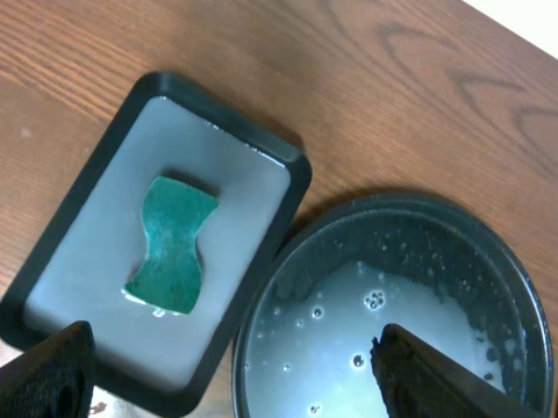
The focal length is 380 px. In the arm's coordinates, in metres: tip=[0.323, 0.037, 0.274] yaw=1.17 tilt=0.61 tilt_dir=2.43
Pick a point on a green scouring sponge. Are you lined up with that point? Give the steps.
Green scouring sponge: at (165, 285)
Going straight down, the gripper lands at: (175, 279)
Error right in the image ≈ -0.008 m
Error up in the image ≈ -0.006 m
Image right, in the arm's axes = (cos(yaw), sin(yaw)) = (cos(1.17), sin(1.17)) = (0.390, 0.921)
Image up, in the arm's axes = (-sin(yaw), cos(yaw)) = (-0.921, 0.390)
Move = error right × image right + error up × image up = -0.008 × (0.390, 0.921) + (-0.006) × (-0.921, 0.390) = (0.002, -0.010) m
Target = tip + move = (0.323, 0.037) + (0.002, -0.010) = (0.325, 0.027) m
Distance to move = √(0.002² + (-0.010)²) = 0.010 m
Lined up (within 0.02 m)? 0.010 < 0.02, so yes
